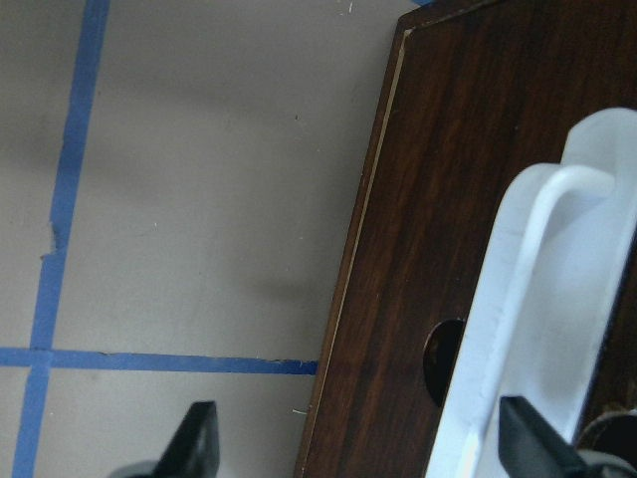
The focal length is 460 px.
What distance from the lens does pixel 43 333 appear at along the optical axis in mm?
233

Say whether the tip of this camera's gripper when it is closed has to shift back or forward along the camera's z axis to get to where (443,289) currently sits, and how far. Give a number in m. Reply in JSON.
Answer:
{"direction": "forward", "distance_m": 0.050}

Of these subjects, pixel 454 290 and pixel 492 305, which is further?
pixel 454 290

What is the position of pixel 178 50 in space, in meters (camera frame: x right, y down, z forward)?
(-0.074, -0.094, 0.233)

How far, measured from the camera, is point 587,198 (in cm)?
14.0

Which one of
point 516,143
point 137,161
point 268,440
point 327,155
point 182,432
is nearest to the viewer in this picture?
point 182,432

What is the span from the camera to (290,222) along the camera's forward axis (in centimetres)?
27.8

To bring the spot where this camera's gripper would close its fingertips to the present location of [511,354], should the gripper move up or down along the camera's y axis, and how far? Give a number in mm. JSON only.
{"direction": "up", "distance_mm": 20}

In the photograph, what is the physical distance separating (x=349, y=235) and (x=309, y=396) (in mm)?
112

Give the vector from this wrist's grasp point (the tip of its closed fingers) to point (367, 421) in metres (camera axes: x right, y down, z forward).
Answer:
(0.012, 0.039, 0.086)

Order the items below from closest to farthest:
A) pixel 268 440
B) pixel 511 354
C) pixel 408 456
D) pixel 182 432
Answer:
pixel 182 432, pixel 511 354, pixel 408 456, pixel 268 440

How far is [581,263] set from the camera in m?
0.143

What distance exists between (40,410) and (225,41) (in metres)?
0.217

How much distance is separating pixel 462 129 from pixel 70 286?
20.8 centimetres

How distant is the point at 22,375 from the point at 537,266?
9.68 inches

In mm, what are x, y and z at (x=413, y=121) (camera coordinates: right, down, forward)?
(48, -62, 249)

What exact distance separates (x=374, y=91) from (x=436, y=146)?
7.6cm

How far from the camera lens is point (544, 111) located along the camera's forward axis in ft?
0.571

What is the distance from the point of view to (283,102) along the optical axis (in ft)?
0.857

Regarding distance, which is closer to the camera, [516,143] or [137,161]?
[516,143]

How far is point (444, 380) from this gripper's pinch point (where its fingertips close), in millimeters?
59

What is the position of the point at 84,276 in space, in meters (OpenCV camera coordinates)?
(-0.123, 0.021, 0.236)

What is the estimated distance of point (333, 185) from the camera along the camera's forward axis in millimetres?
285

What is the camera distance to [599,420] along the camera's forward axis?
0.452 feet

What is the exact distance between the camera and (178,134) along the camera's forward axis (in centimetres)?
24.1

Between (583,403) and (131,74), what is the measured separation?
0.769 feet
